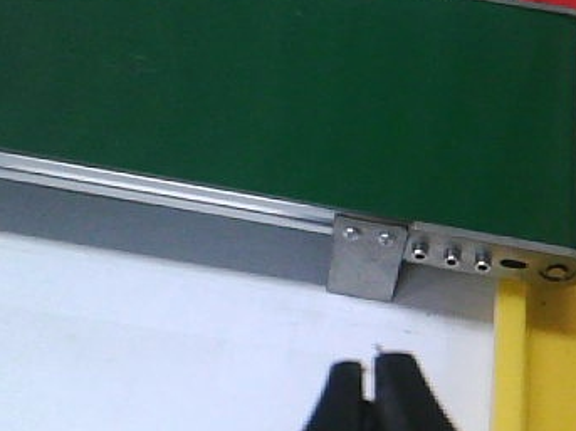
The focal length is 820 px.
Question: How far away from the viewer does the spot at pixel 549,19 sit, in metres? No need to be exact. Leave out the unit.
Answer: 0.43

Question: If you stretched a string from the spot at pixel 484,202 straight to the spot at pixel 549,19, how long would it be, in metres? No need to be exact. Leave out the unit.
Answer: 0.13

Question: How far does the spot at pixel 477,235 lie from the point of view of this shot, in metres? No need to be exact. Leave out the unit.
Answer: 0.35

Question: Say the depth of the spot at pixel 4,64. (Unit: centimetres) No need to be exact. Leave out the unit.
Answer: 40

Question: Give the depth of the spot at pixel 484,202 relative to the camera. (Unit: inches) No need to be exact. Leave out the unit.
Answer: 14

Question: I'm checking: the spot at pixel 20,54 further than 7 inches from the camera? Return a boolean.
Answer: true

